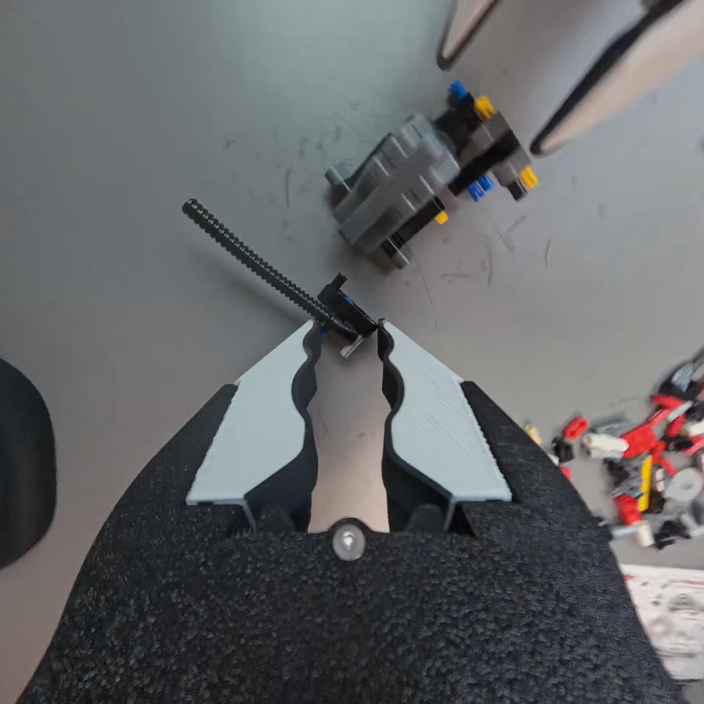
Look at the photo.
<question>Depth estimate for the point at [414, 351], please.</question>
<answer>Depth: 0.110 metres.</answer>
<question>Determine whether the point at [109, 210] is positioned at a distance of less than 0.32 metres from the camera. Answer yes or no.</question>
<answer>Yes</answer>
<question>Find the difference in distance from the camera, the point at [155, 433] versus the point at [262, 504].</question>
<answer>I'd say 0.098 metres.</answer>
